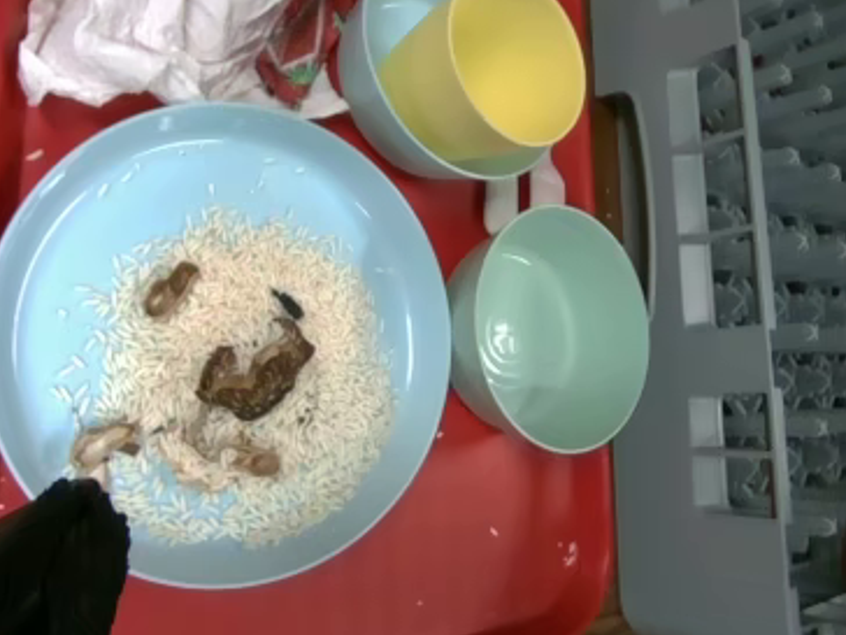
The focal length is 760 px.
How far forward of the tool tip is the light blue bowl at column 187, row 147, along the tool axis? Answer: About 217 millimeters.
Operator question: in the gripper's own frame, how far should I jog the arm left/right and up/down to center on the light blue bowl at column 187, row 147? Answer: Left 118 millimeters, down 23 millimeters.
